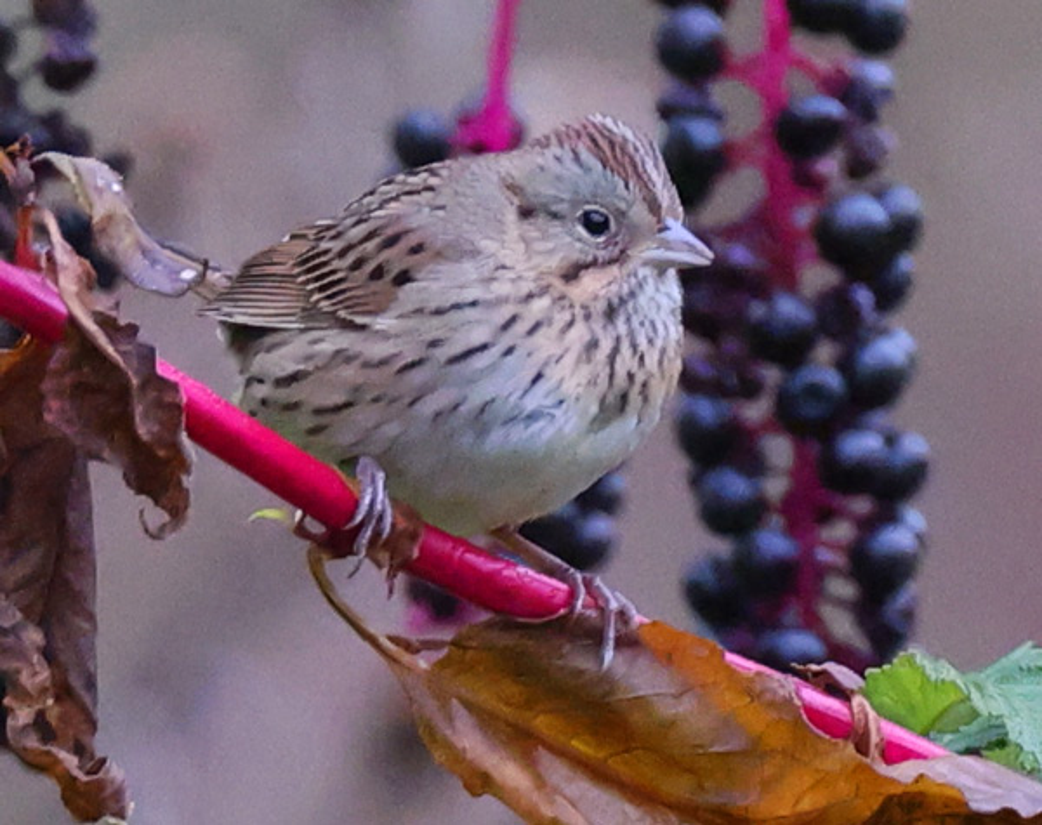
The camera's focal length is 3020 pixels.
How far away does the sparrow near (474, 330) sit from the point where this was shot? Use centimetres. Roughly 52.2 centimetres from the viewpoint.
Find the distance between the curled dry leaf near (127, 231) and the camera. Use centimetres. Approximately 40.8 centimetres.
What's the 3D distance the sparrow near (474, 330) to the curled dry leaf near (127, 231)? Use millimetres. I get 123 millimetres.
